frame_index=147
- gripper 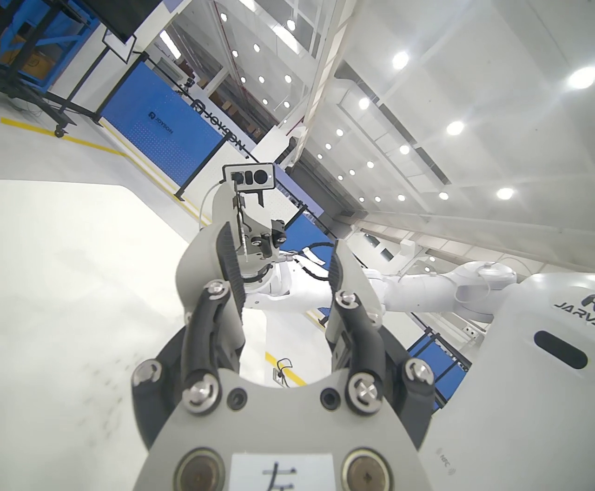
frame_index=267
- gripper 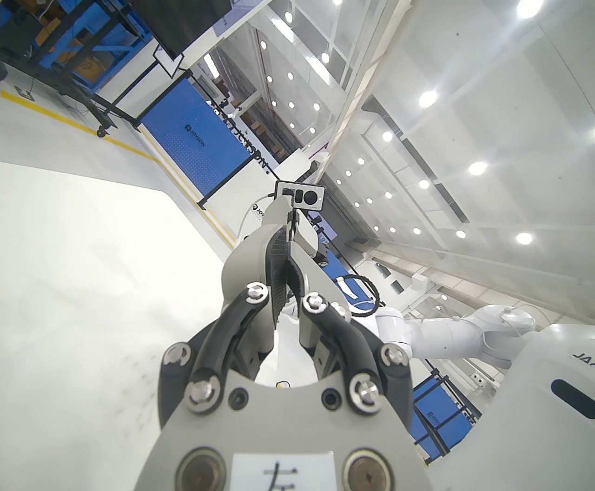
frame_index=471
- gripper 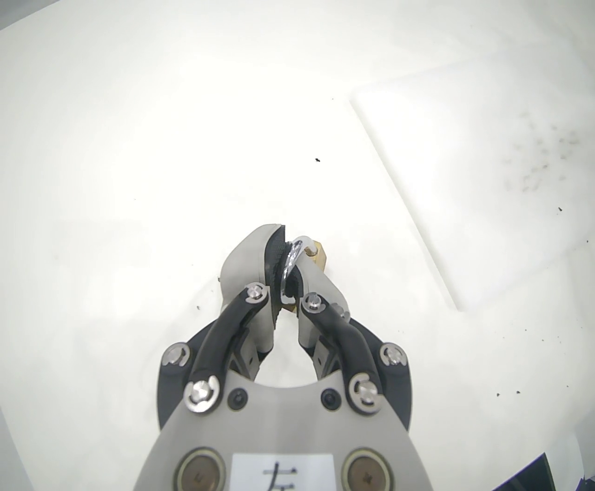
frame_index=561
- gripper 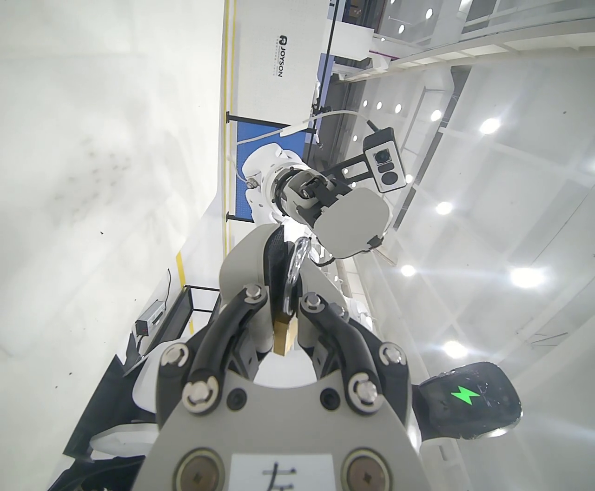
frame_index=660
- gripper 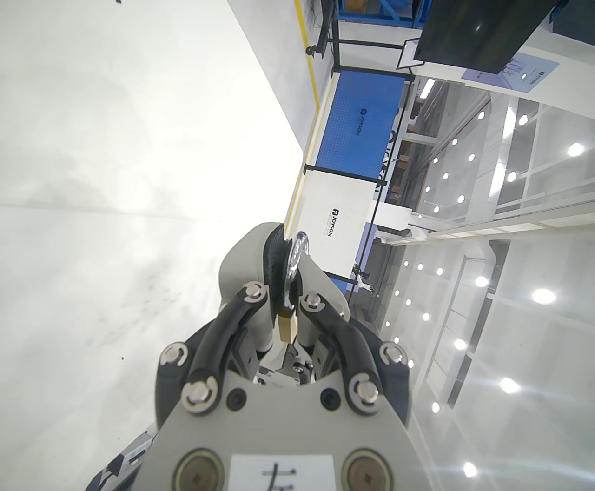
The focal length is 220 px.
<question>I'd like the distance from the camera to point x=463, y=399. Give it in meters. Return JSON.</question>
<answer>{"estimate_m": 3.34}</answer>
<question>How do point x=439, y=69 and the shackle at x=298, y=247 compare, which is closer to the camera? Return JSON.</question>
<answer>{"estimate": "shackle at x=298, y=247"}</answer>
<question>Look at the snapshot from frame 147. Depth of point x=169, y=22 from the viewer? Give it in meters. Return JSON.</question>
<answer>{"estimate_m": 2.59}</answer>
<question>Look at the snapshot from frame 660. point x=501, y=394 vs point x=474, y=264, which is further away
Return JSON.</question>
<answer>{"estimate": "point x=474, y=264"}</answer>
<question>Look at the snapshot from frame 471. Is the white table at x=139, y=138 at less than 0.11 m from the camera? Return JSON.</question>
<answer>{"estimate": false}</answer>
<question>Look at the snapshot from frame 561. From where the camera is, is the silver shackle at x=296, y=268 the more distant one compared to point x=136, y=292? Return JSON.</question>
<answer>{"estimate": false}</answer>
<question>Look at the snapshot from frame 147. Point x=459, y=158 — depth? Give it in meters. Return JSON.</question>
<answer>{"estimate_m": 3.42}</answer>
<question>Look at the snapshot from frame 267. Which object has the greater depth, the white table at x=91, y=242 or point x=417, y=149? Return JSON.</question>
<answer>{"estimate": "point x=417, y=149"}</answer>
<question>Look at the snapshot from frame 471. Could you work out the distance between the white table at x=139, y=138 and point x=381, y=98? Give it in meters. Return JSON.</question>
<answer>{"estimate_m": 0.21}</answer>
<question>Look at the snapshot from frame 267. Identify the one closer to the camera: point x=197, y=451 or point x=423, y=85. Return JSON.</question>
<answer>{"estimate": "point x=197, y=451"}</answer>
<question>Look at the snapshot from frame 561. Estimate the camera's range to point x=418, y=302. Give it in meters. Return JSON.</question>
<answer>{"estimate_m": 4.09}</answer>
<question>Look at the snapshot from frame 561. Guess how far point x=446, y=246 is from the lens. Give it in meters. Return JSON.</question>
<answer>{"estimate_m": 3.58}</answer>
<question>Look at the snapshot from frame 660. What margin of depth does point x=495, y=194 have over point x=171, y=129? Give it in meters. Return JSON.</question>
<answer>{"estimate_m": 3.33}</answer>
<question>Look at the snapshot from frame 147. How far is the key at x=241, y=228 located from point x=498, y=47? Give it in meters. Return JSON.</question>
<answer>{"estimate_m": 3.44}</answer>
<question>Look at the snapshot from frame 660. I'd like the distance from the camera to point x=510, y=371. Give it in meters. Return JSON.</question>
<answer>{"estimate_m": 2.77}</answer>
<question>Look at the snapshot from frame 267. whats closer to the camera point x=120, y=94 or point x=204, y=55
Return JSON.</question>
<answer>{"estimate": "point x=120, y=94"}</answer>
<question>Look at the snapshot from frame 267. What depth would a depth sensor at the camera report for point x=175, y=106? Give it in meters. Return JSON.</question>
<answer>{"estimate_m": 2.97}</answer>
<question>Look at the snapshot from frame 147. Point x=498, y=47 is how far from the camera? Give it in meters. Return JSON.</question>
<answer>{"estimate_m": 1.97}</answer>
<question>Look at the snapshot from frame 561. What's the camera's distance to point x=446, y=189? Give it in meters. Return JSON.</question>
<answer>{"estimate_m": 3.51}</answer>
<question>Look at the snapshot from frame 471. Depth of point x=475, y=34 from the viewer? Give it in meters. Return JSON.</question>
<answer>{"estimate_m": 0.20}</answer>
